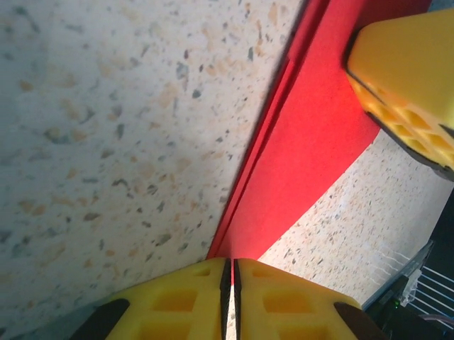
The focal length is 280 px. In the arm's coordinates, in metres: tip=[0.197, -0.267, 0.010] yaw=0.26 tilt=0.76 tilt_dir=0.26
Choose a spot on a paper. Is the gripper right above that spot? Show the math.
Paper: pixel (313, 135)
Where the gripper would land: (230, 270)
Gap right in the image ≈ 0.043 m
Gap up in the image ≈ 0.037 m
Image right, in the arm's axes = (cos(yaw), sin(yaw)) = (cos(0.26), sin(0.26)) = (0.966, 0.257)
Image up, in the arm's axes = (-sin(yaw), cos(yaw)) = (-0.257, 0.966)
Move = gap right * image right + gap up * image up = 0.043 * (0.966, 0.257) + 0.037 * (-0.257, 0.966) = (0.032, 0.047) m
New position = tip + move = (0.197, -0.267) + (0.032, 0.047) = (0.229, -0.220) m
Length of the move = sqrt(0.032^2 + 0.047^2) = 0.057 m
Lined up (within 0.02 m)? 0.057 >= 0.02, so no
